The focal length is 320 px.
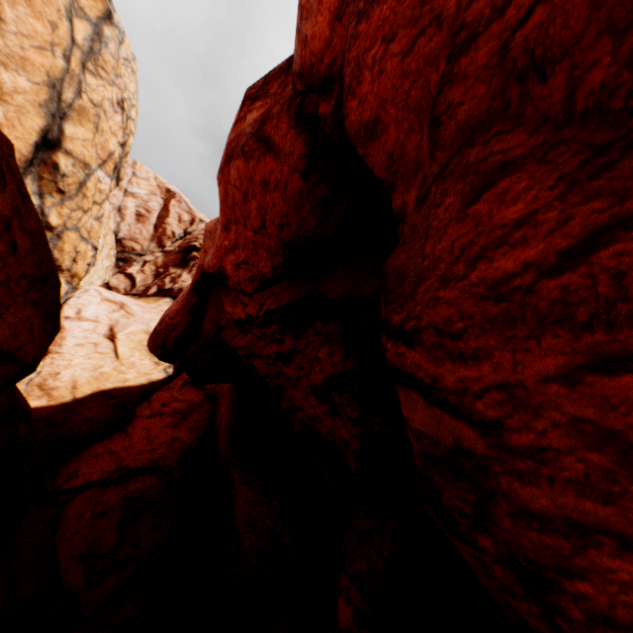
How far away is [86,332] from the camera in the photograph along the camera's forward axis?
53.3ft

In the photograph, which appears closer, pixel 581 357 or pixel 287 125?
pixel 581 357

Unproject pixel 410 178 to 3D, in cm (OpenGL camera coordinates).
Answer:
(88, 128, -294)

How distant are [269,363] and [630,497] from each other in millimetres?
6196

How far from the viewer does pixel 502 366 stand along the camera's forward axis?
6.45ft

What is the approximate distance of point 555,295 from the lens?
1.68 meters

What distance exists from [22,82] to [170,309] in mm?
12095

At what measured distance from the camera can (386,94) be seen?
2.72 metres

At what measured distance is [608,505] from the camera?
1510 millimetres

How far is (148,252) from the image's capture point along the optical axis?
1257 inches

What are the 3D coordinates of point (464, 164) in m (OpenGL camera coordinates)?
(1.05, 1.08, -2.26)

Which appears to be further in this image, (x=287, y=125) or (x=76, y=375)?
(x=76, y=375)

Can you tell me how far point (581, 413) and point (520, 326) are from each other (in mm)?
524

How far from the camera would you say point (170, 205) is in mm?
34531

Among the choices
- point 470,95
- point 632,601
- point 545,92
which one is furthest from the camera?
point 470,95

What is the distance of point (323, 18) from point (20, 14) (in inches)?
661

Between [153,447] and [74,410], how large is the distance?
395cm

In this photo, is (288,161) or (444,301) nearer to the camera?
(444,301)

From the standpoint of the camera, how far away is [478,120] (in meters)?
2.19

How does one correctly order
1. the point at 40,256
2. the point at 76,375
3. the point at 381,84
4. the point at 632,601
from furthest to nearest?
1. the point at 76,375
2. the point at 40,256
3. the point at 381,84
4. the point at 632,601

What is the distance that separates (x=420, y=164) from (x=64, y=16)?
65.7 ft

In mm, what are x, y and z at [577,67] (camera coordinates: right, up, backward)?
(1361, 1299, -1653)

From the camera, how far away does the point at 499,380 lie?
1979 mm
